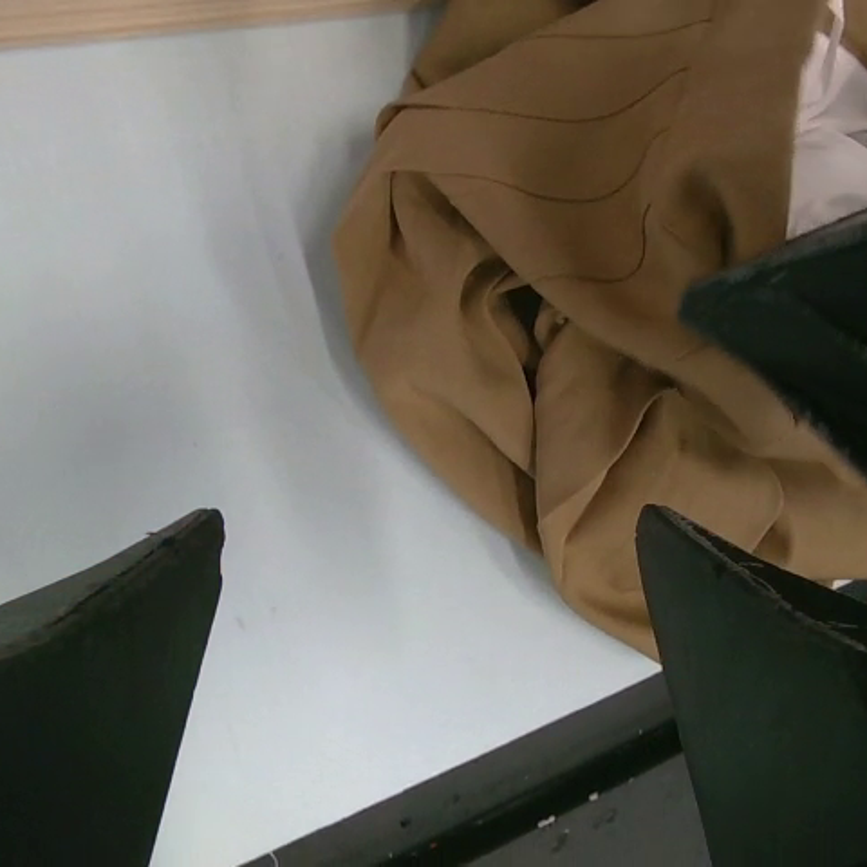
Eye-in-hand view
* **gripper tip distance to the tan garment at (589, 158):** 183 mm
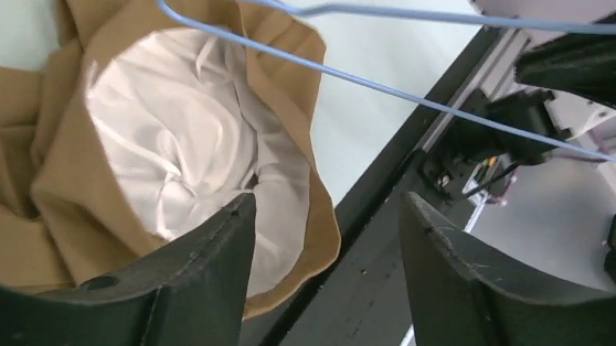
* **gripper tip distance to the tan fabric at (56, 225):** 208 mm
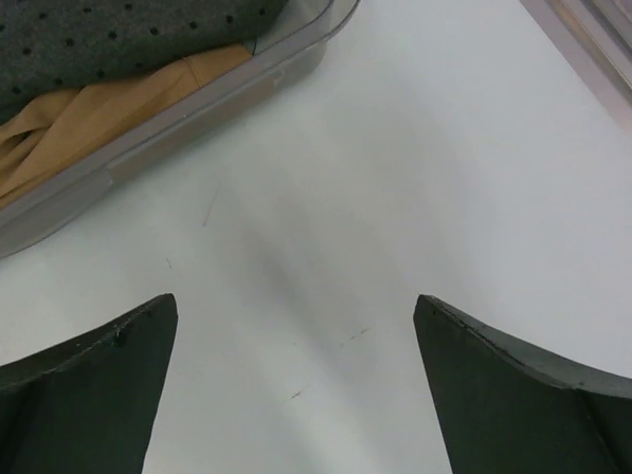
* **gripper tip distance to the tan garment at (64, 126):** 191 mm
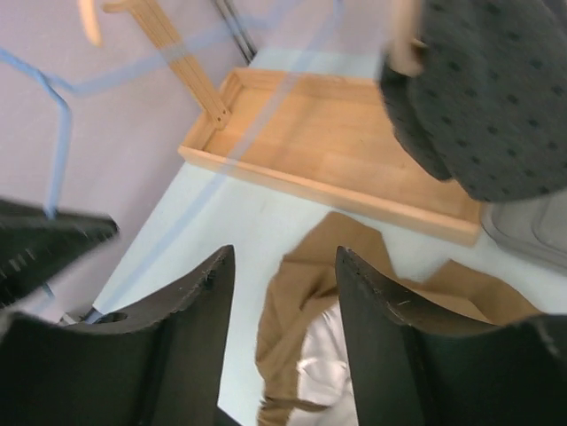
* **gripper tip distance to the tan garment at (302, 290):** 321 mm
